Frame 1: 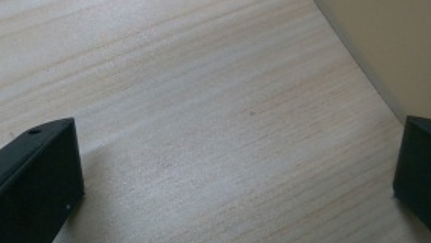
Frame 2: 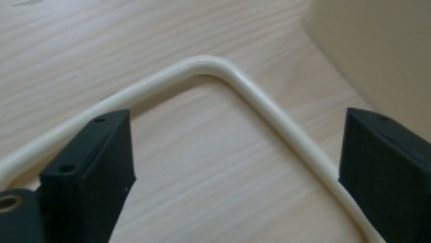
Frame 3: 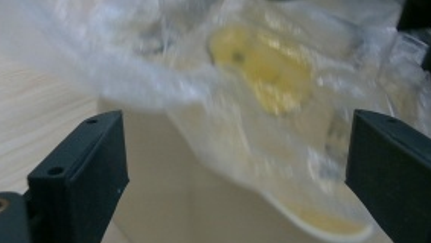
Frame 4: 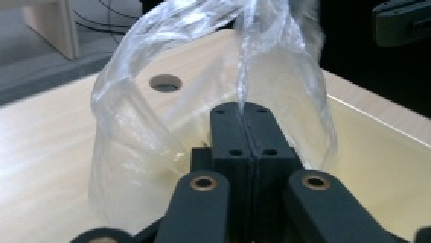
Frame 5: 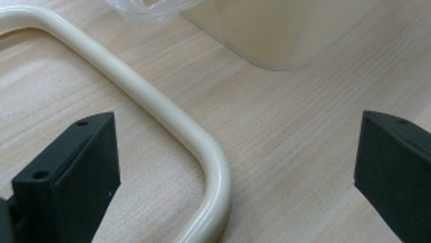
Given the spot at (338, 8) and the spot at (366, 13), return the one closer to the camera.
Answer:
The spot at (338, 8).
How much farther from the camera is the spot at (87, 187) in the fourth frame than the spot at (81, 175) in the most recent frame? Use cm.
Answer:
26.3 centimeters.
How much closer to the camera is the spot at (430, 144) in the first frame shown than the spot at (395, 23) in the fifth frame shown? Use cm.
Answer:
12.7 centimeters.
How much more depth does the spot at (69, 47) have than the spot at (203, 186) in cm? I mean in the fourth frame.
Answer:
Roughly 162.0 centimeters.
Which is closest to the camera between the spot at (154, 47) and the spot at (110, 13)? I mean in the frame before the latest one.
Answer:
The spot at (154, 47).
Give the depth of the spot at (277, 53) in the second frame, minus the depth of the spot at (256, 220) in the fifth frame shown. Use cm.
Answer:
9.1 centimeters.
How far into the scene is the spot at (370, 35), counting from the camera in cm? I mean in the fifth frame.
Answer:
Roughly 19.5 centimeters.
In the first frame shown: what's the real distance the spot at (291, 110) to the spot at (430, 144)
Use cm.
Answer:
Roughly 4.2 centimeters.
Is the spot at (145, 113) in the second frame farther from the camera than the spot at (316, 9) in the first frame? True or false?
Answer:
True.
